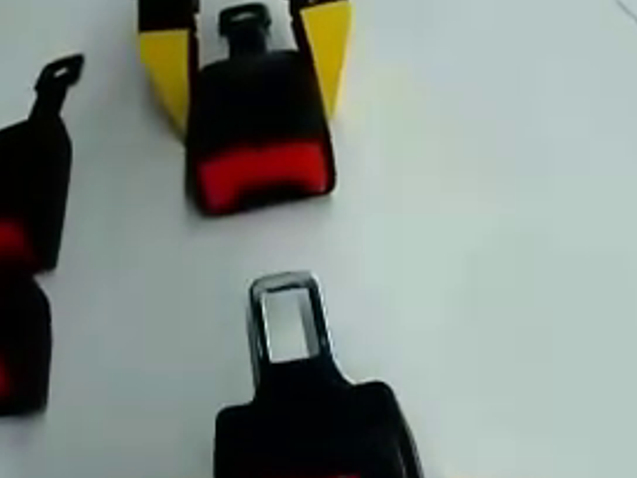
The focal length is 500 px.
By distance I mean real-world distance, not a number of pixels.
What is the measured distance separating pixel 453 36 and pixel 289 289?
0.178 meters

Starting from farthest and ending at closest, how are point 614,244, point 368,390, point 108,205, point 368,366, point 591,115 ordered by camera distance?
point 591,115 → point 108,205 → point 614,244 → point 368,366 → point 368,390

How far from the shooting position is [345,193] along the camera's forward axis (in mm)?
182

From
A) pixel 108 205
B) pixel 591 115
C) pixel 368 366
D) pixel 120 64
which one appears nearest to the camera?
pixel 368 366

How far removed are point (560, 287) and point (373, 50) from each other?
0.492ft

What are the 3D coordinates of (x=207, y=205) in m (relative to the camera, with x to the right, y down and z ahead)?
(-0.039, -0.012, 0.170)

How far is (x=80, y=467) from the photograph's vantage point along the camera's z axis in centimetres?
12.4

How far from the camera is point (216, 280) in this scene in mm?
162

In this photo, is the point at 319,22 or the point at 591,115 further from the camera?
the point at 591,115

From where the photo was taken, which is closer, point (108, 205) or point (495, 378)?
point (495, 378)

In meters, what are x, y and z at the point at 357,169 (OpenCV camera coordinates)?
(0.015, -0.027, 0.189)

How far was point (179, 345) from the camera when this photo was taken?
0.148 meters

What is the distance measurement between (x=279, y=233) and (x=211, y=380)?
0.057 m

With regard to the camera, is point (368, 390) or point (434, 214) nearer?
point (368, 390)

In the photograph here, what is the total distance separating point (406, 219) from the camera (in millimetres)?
174

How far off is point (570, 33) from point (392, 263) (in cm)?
20.6

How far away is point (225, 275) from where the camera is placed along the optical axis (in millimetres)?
163

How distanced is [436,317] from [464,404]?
0.096 ft

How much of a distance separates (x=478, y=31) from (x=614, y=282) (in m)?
0.164

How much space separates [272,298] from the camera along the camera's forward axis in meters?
0.153

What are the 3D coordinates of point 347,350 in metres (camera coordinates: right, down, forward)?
(0.009, 0.033, 0.145)

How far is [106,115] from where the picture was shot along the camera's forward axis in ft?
0.721

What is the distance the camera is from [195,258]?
0.549ft
